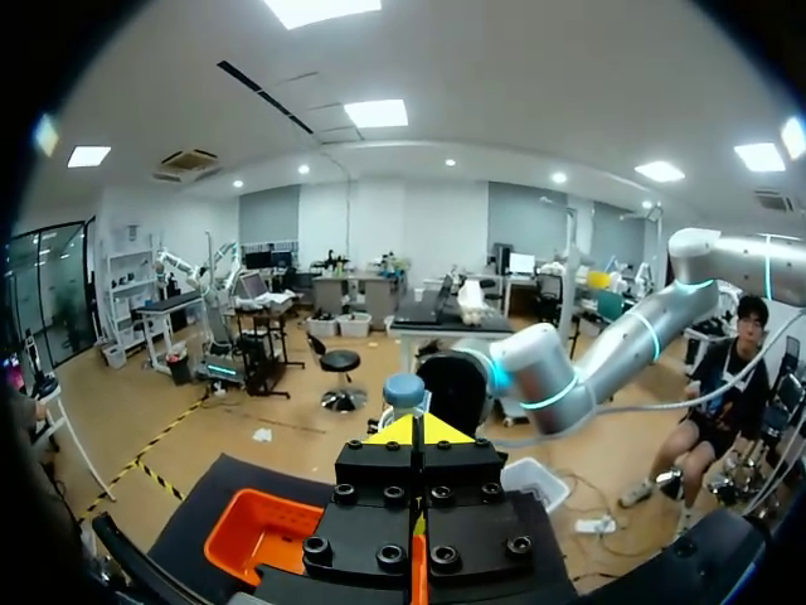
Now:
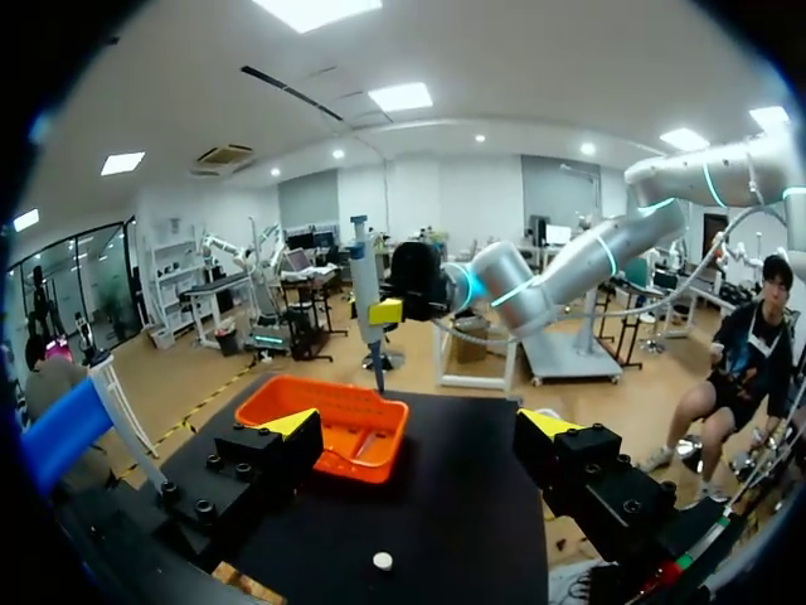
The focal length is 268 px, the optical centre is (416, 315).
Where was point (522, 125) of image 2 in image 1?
[496, 151]
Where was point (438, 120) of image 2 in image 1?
[411, 141]
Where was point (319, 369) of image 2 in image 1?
[275, 406]
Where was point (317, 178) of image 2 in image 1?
[280, 193]
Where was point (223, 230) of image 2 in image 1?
[180, 241]
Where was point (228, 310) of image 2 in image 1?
[181, 330]
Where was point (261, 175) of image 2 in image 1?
[223, 186]
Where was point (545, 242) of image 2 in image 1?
[509, 271]
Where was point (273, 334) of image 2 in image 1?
[226, 365]
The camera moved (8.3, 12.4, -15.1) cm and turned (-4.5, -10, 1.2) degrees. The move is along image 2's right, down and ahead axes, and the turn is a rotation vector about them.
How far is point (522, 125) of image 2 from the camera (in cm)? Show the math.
Match in image 1: (496, 151)
Lens distortion: too large to triangulate
Depth ≈ 266.2 cm
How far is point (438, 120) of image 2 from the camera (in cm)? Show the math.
Match in image 1: (411, 141)
Lens distortion: too large to triangulate
Depth ≈ 279.9 cm
